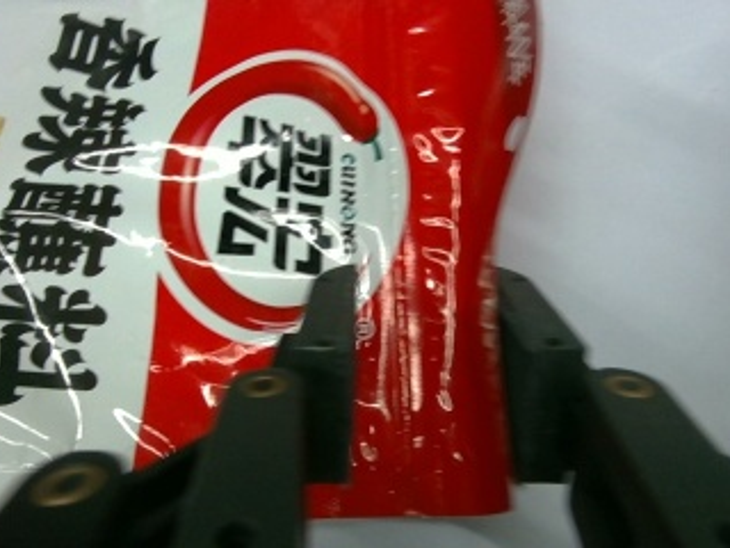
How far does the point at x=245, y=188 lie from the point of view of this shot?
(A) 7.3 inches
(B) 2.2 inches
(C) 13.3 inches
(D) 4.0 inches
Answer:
D
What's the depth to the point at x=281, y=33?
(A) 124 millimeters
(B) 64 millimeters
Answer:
A
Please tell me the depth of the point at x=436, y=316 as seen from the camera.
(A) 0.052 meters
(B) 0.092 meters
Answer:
B
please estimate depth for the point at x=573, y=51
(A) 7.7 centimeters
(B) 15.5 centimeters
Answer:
B
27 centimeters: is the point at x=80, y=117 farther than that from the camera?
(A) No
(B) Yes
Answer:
A
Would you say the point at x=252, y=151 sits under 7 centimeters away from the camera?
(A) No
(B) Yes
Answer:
A
